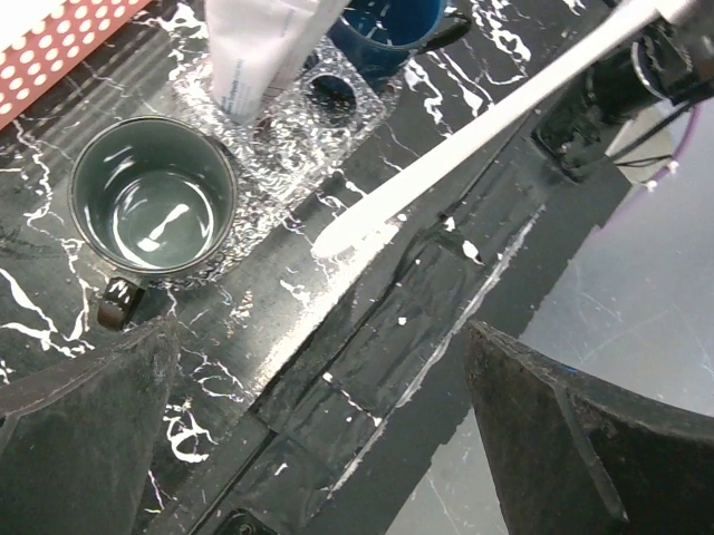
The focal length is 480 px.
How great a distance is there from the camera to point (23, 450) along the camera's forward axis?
0.070 metres

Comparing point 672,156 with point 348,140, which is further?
point 672,156

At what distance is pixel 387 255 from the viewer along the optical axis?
408mm

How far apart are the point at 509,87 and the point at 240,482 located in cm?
41.8

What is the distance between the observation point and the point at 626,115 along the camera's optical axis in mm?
473

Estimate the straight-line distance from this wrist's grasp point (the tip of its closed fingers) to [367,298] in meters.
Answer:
0.250

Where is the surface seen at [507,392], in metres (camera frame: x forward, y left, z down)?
(0.117, -0.036, 0.030)

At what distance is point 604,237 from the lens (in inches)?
19.02

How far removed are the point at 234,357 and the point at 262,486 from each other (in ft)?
0.325

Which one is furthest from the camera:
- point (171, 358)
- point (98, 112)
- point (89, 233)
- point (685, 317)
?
point (685, 317)

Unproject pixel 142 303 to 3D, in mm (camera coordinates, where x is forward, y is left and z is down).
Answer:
(335, 154, 26)

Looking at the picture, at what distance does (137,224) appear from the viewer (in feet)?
1.090

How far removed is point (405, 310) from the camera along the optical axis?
0.408 m

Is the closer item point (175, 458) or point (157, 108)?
point (175, 458)

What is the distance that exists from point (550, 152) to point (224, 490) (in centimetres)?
41.3

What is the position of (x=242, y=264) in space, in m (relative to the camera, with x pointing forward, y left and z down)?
(0.363, 0.087, -0.002)

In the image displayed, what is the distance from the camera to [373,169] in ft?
1.339

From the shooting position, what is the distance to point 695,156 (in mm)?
537

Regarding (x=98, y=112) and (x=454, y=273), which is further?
(x=454, y=273)

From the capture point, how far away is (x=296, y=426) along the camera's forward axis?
1.202 ft

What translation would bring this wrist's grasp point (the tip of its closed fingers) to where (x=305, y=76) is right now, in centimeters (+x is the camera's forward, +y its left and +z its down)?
(15.6, 2.1, -14.1)

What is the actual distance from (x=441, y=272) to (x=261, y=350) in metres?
0.168

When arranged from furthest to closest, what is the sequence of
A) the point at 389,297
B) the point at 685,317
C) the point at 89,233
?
the point at 685,317 → the point at 389,297 → the point at 89,233

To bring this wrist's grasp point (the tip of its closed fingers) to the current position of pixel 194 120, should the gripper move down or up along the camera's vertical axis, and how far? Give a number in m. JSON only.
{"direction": "up", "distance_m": 0.108}

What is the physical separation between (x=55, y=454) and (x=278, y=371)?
0.949 ft

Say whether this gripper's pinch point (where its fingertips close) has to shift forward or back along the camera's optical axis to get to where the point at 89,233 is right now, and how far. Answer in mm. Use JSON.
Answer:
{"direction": "forward", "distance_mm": 103}

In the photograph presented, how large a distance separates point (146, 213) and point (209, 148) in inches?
3.60
